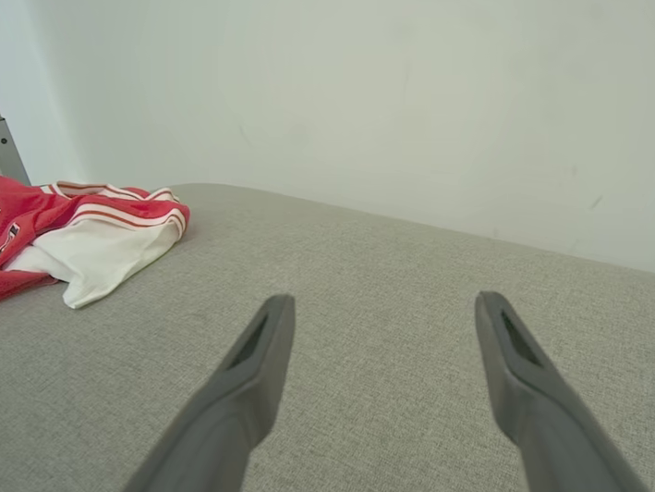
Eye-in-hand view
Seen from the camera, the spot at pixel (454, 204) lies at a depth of 63.5 cm.
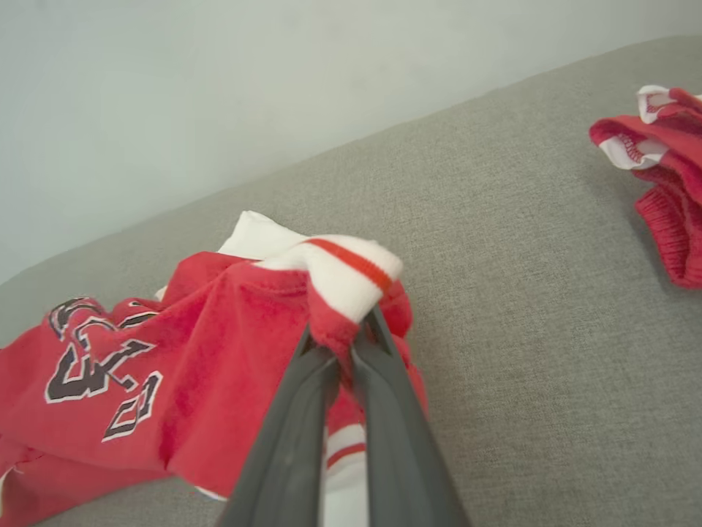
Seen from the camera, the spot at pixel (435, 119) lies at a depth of 37.9 cm.
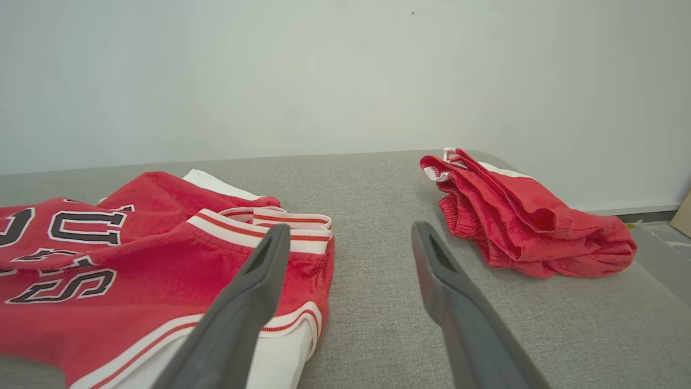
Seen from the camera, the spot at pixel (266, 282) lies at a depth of 8.4 cm.
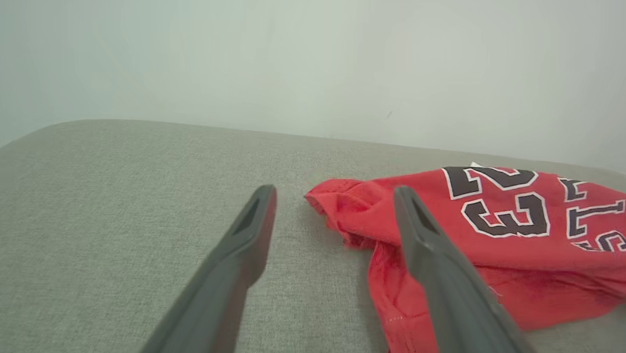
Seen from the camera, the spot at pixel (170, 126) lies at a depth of 43.5 cm.
